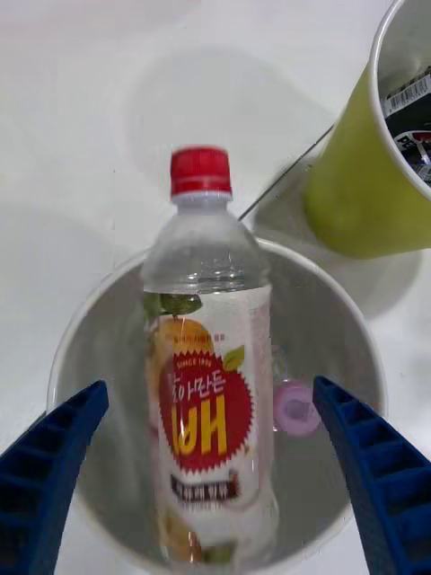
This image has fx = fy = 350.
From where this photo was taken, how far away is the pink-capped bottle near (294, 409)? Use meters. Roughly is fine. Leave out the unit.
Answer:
0.22
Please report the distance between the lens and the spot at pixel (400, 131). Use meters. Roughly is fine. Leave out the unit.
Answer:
0.31
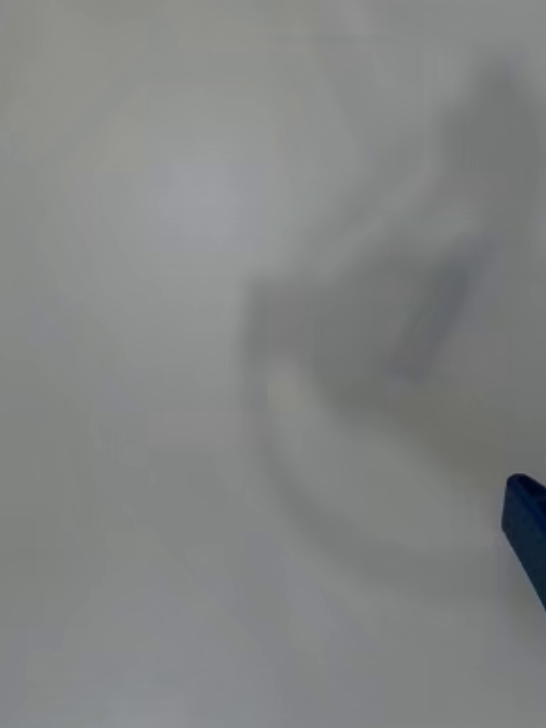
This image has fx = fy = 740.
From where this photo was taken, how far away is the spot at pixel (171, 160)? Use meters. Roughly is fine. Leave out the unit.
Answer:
0.38
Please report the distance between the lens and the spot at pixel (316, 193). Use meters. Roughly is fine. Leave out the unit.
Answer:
0.37
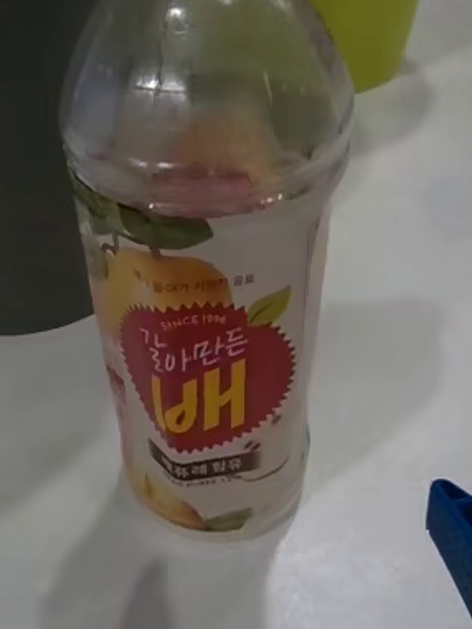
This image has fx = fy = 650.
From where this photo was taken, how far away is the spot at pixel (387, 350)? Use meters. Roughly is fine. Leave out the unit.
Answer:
0.30
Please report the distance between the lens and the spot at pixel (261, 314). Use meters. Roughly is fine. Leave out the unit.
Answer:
0.16
